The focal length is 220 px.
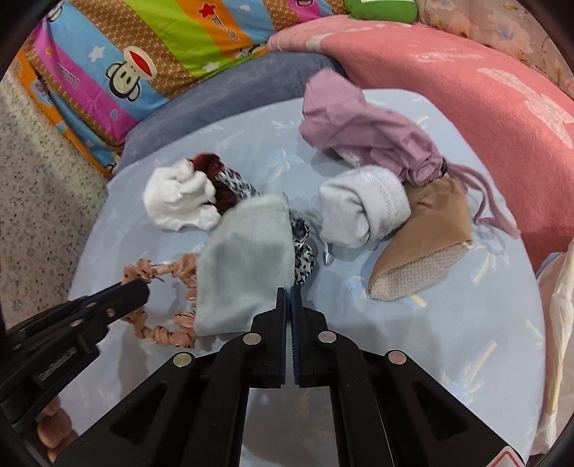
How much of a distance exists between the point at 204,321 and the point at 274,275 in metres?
0.057

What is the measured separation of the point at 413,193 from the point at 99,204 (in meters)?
0.956

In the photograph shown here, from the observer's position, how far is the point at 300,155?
227mm

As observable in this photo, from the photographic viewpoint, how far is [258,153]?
249 mm

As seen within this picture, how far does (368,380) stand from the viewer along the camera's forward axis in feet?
0.182

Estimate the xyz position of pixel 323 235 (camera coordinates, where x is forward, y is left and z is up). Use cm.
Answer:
(14.1, -2.2, 0.4)

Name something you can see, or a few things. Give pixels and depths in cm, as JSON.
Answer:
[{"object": "grey pouch", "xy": [248, 266], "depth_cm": 13.9}]

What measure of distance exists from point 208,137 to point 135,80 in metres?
0.606

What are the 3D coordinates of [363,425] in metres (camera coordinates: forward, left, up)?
(0.040, -0.019, -0.047)

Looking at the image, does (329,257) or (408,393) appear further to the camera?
(329,257)

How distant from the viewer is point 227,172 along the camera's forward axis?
186mm

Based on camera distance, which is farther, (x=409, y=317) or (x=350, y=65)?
(x=350, y=65)

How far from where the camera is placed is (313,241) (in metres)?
0.167

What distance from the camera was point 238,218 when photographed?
0.150m

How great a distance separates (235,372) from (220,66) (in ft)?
3.171

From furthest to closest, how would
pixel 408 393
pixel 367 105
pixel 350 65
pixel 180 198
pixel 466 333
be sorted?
pixel 350 65, pixel 180 198, pixel 367 105, pixel 466 333, pixel 408 393

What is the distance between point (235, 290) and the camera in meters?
0.139

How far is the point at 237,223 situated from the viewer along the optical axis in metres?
0.148
